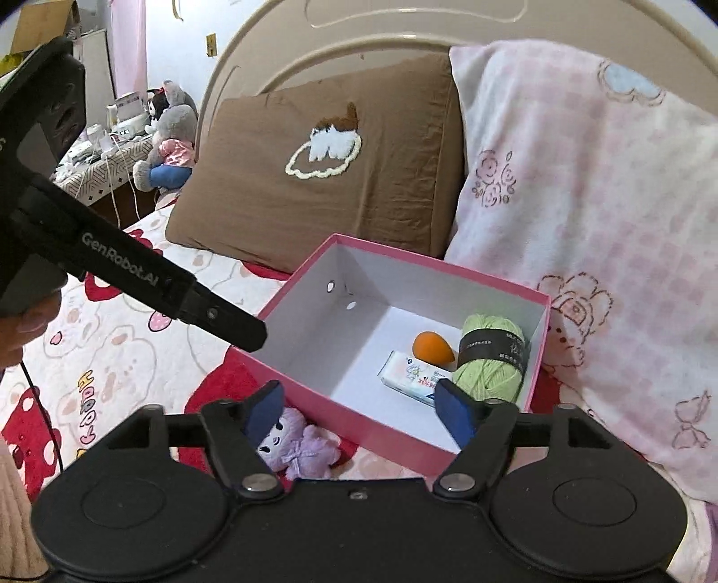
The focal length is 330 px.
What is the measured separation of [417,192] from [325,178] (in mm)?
143

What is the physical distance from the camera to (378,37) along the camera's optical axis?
39.7 cm

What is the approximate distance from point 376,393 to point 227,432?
33.0cm

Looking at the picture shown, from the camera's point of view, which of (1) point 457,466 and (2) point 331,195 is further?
(2) point 331,195

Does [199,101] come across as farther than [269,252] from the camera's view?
Yes

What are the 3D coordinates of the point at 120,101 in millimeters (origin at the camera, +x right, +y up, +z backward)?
(-1078, 958, -1008)

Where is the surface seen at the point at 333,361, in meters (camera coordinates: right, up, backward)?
(-0.030, -0.065, -0.431)

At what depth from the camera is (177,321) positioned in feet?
1.708

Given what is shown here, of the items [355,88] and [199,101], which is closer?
[355,88]

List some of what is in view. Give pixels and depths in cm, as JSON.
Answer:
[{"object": "purple doll", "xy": [299, 446], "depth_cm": 32.7}, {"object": "pink box", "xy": [395, 441], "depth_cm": 27.6}]

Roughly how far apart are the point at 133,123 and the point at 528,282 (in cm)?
164.7

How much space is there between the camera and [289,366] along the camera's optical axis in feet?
1.418

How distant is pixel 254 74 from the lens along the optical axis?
62.3 centimetres

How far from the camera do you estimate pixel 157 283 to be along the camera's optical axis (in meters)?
0.116

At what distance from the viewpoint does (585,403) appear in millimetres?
333

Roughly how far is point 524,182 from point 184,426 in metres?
0.358

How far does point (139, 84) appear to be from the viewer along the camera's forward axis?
4.045ft

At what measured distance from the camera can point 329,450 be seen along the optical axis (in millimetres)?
326
